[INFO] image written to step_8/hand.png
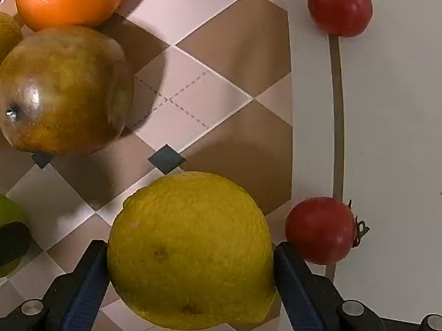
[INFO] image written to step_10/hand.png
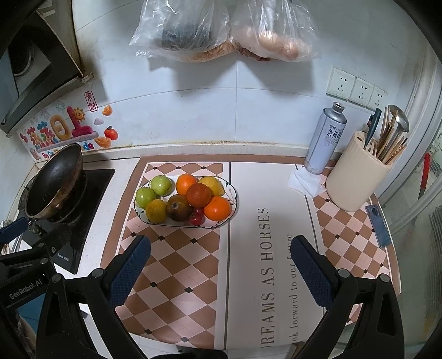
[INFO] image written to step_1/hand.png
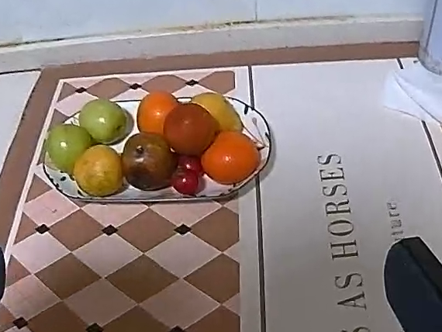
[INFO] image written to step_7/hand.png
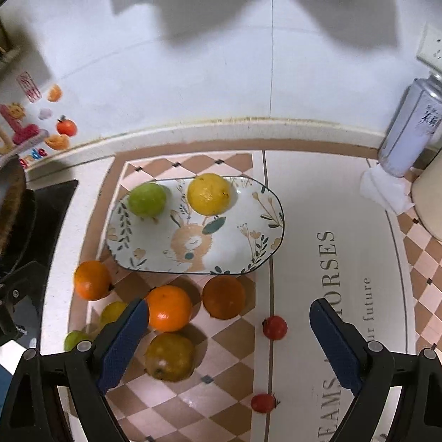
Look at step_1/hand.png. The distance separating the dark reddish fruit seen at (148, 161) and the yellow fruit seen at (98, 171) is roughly six centimetres.
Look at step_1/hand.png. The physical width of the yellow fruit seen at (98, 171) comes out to five centimetres.
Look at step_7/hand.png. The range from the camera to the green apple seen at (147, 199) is thirty-one centimetres.
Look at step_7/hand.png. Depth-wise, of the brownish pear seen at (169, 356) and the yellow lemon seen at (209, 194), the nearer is the brownish pear.
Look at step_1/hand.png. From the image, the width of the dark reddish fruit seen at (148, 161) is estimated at six centimetres.
